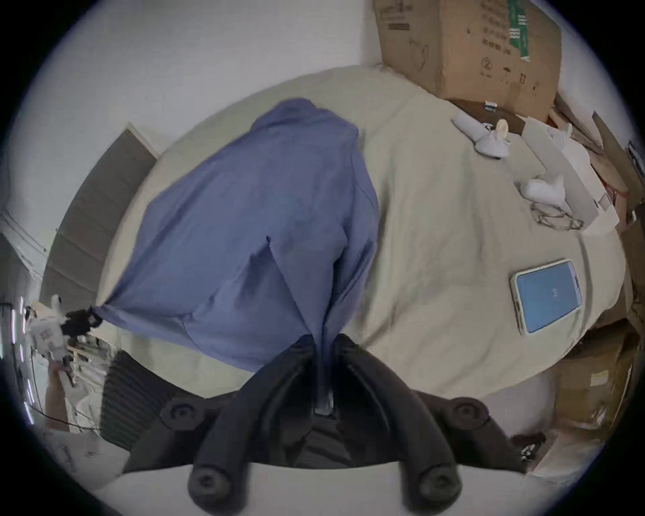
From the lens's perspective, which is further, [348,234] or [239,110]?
[239,110]

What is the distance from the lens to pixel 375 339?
0.580ft

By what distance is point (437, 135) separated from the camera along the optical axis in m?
0.258

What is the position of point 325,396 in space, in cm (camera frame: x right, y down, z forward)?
(0.2, 7.3, 8.4)

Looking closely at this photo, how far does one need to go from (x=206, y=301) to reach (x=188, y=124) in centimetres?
121.7

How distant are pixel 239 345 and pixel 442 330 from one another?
0.742 feet

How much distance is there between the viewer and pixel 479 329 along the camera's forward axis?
145mm

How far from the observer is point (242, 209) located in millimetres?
283

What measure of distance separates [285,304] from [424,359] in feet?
0.518

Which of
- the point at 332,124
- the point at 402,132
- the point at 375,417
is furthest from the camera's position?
the point at 332,124

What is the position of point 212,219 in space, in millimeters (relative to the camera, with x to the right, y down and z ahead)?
(-193, -69, 295)

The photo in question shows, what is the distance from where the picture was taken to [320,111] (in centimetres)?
34.5

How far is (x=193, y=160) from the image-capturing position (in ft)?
1.606

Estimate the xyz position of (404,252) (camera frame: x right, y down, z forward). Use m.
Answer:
(0.092, -0.007, 0.200)

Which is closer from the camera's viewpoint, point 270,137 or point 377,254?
point 377,254

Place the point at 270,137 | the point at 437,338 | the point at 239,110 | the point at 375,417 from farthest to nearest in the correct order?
the point at 239,110 > the point at 270,137 > the point at 437,338 > the point at 375,417

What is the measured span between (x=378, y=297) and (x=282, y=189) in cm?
20.4

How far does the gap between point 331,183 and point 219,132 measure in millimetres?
602

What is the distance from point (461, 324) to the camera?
0.509 ft

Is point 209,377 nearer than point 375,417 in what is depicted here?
No

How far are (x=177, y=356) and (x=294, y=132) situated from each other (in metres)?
0.463

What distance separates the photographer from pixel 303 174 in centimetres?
27.3

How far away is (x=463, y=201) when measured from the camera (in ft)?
0.660
